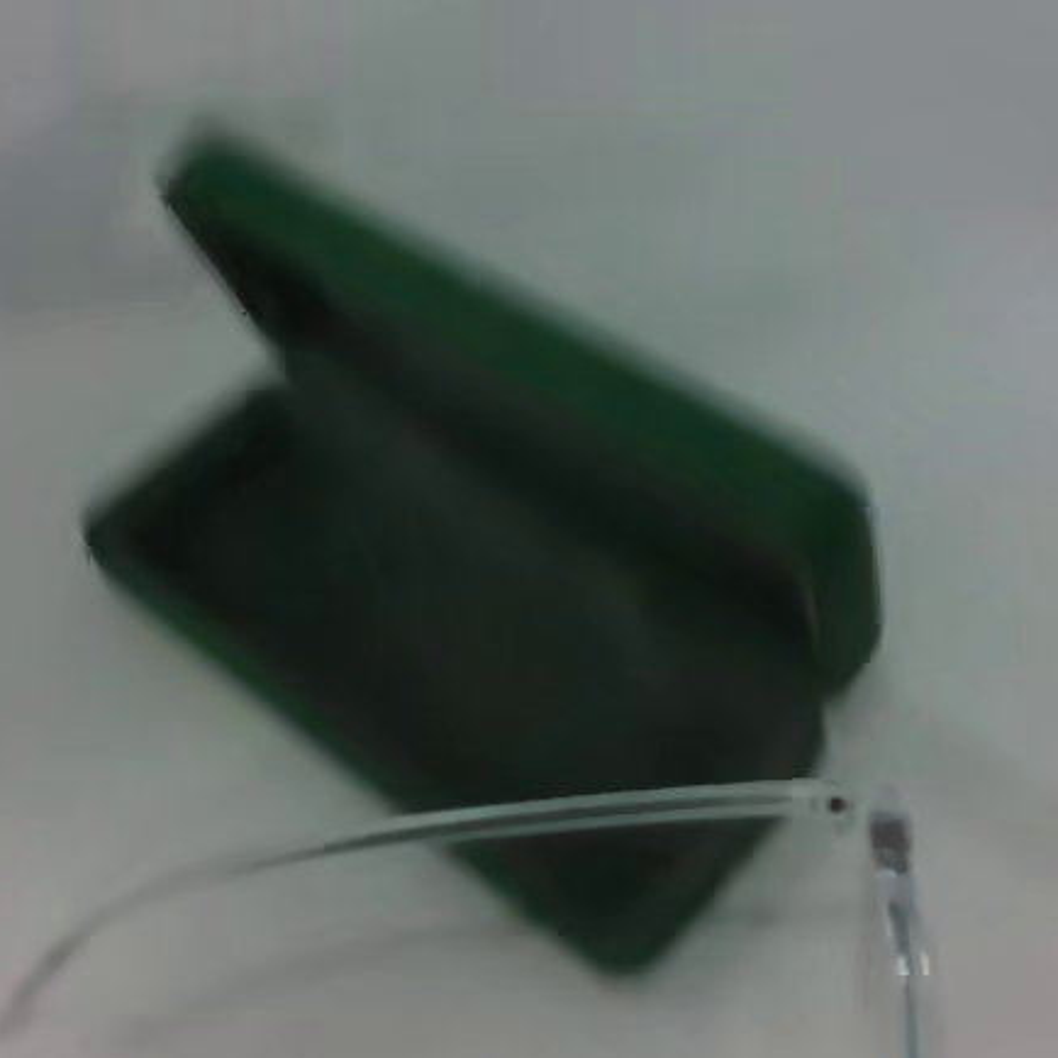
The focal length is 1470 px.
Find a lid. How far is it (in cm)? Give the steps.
Position in the image: (342, 291)
Opposite edges: (167, 183), (879, 607)
Size in the image = sqrt((879 - 167)^2 + (607 - 183)^2) = 829 px
Real size: about 16.2 cm
Distance from the camera = focal length * real size / size in the image = 1470 * 16.2 / 829 = 28.7 cm
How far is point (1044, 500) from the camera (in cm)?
33.3
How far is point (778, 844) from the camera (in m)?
0.284
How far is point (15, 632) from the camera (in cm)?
33.1
